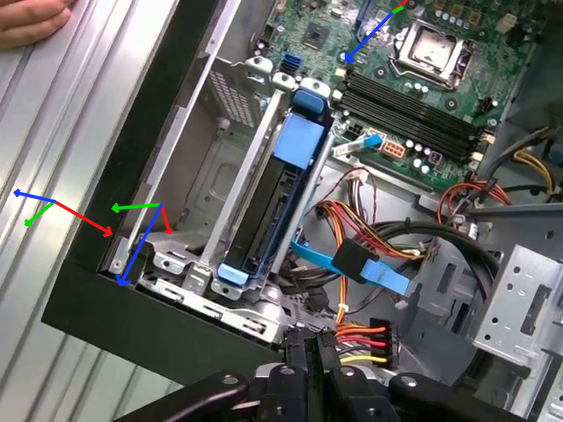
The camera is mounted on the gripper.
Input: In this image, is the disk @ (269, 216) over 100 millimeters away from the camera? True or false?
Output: True.
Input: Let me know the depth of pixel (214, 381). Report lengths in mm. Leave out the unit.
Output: 105
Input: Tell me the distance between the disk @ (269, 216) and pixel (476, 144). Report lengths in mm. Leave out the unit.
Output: 233
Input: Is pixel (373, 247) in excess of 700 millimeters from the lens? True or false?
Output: False.
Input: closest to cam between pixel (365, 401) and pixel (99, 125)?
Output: pixel (365, 401)
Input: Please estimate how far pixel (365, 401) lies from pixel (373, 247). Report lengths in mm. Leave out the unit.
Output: 201
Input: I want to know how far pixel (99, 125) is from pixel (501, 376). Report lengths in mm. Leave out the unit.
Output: 399
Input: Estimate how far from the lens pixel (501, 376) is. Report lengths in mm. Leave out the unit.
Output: 205
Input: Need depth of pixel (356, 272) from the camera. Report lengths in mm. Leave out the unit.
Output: 144
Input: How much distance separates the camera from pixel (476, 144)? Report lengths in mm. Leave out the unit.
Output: 321
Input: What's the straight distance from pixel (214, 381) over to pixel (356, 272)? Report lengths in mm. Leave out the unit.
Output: 70
